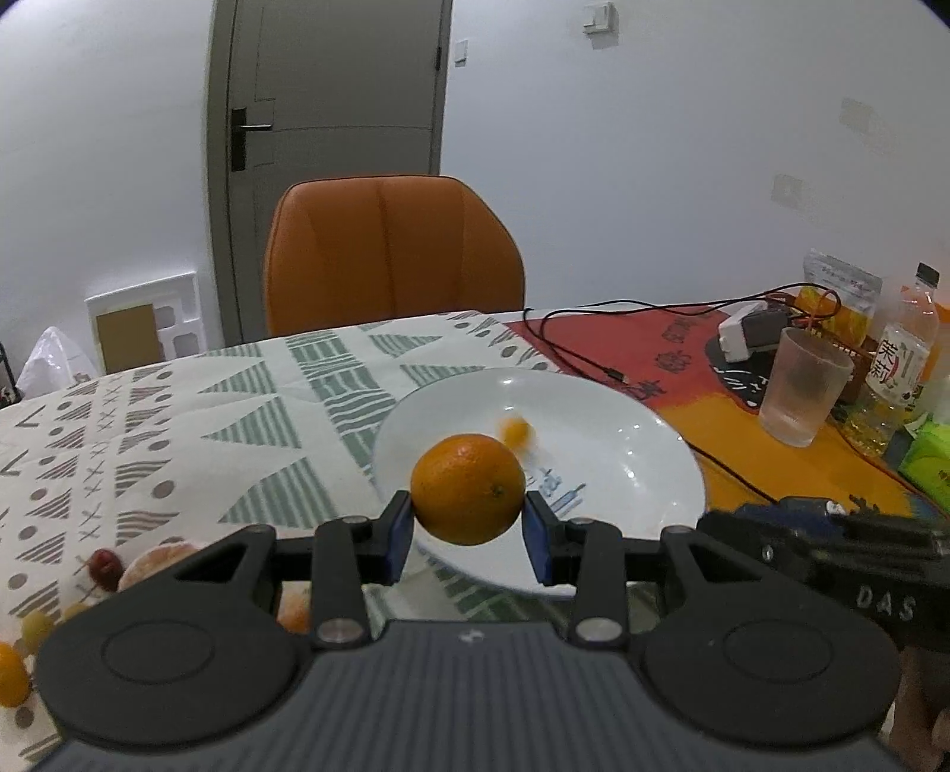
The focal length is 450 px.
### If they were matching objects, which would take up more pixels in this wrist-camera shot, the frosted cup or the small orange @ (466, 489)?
the small orange

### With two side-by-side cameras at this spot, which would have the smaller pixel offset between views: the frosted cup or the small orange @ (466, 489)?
the frosted cup

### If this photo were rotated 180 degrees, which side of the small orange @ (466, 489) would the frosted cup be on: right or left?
left

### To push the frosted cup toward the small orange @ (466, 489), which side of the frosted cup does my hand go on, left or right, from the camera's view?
right

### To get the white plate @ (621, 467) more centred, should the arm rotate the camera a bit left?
no

